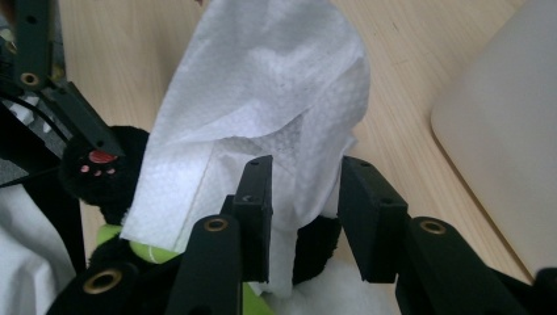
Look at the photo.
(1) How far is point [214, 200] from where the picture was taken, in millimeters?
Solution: ~123 mm
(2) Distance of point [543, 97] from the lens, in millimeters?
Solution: ~156 mm
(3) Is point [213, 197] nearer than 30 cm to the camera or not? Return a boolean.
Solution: true
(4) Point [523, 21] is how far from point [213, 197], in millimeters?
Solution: ~188 mm
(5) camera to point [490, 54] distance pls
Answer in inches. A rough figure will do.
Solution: ~7 in
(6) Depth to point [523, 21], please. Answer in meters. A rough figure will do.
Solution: ~0.15 m
